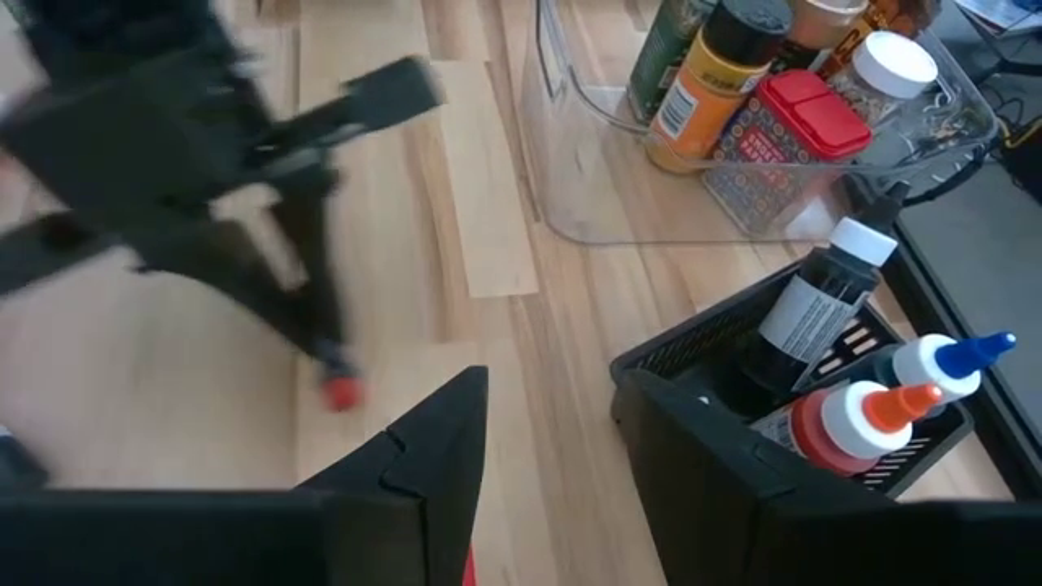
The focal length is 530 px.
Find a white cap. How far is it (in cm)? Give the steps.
Pixel: (896, 64)
Opposite edges: (867, 37), (921, 91)
Span in the image = √((921 - 867)² + (91 - 37)²) = 76 px
Actual span ≈ 4.4 cm
Distance = focal length · actual span / span in the image = 530 · 4.4 / 76 = 30.7 cm
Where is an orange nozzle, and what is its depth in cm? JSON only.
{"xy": [896, 406], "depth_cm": 18.6}
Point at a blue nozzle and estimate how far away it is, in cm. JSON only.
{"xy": [971, 355], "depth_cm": 20.4}
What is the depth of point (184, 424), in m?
0.24
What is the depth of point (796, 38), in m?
0.32
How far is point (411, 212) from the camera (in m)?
0.32
